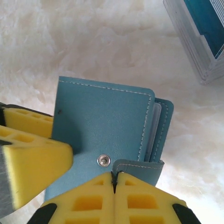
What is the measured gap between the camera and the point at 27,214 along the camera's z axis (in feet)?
1.127

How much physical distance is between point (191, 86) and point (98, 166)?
124 mm

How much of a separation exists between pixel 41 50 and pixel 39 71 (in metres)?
0.039

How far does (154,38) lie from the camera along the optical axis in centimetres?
20.7

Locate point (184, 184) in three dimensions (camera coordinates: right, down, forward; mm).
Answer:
(73, 73, 182)

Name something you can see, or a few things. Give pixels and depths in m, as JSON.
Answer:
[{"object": "card holder", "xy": [100, 121], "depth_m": 0.115}, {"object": "metal snap", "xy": [102, 161], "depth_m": 0.119}]

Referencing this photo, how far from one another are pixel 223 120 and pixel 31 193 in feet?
0.537

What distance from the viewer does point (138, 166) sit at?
9.5 cm

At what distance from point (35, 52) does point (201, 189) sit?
341 millimetres

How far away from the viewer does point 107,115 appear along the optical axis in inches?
4.44

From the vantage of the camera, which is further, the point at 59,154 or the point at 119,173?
the point at 59,154

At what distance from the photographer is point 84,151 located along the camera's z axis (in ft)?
0.398

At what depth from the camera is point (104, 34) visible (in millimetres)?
249

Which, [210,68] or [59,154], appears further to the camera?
[210,68]

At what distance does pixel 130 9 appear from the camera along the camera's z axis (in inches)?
8.92

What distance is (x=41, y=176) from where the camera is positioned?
3.96 inches

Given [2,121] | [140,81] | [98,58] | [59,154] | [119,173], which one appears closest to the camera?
[119,173]

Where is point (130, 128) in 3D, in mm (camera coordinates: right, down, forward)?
(11, 10, 111)
